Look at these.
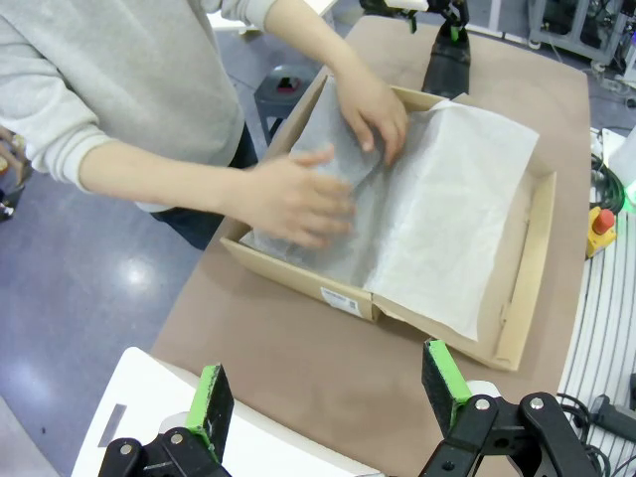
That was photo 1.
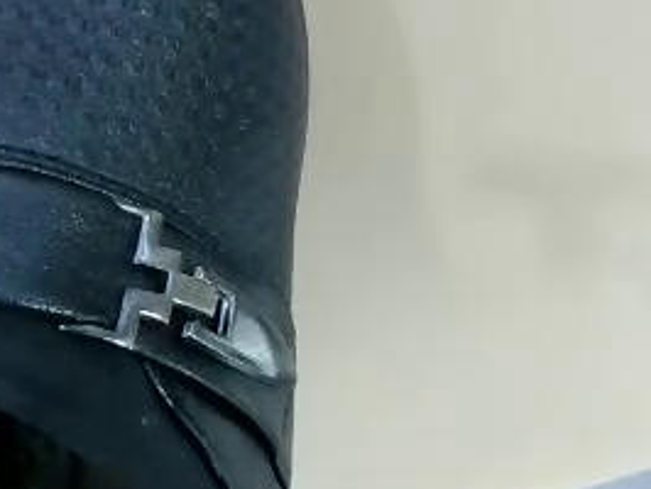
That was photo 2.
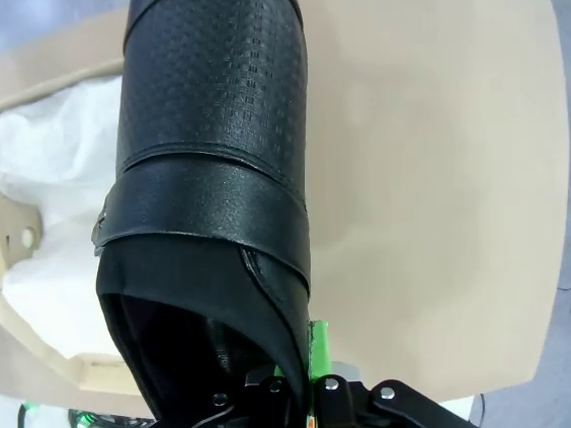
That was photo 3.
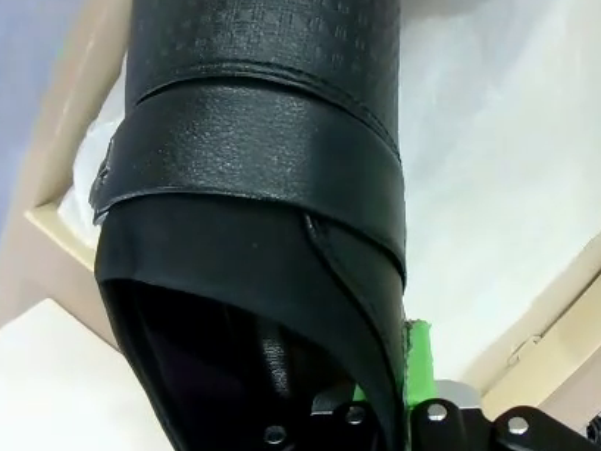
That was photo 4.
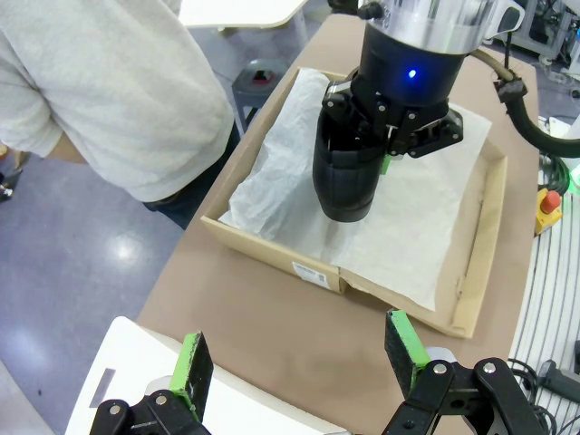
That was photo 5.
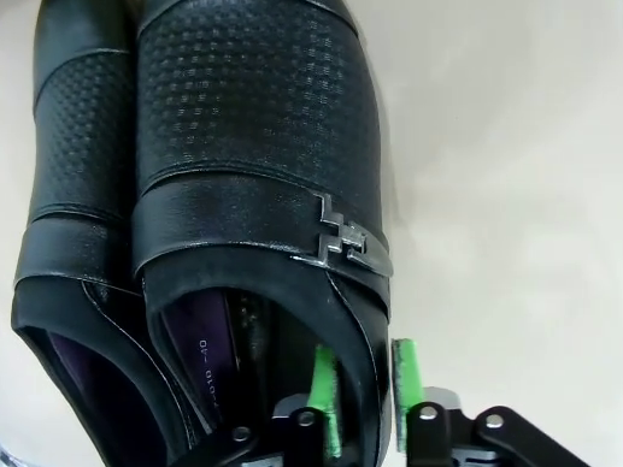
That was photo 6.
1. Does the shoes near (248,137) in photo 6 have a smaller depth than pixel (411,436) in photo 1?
Yes
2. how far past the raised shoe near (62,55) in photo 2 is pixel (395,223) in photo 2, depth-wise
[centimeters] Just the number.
25.2
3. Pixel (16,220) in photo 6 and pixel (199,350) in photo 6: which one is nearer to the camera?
pixel (199,350) in photo 6
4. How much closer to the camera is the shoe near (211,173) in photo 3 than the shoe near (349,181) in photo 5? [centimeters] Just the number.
20.6
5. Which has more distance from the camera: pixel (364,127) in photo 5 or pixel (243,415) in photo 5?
pixel (243,415) in photo 5
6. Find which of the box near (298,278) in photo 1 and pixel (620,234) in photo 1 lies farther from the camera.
pixel (620,234) in photo 1
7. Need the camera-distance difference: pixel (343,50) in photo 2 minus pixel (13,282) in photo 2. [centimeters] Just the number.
24.9
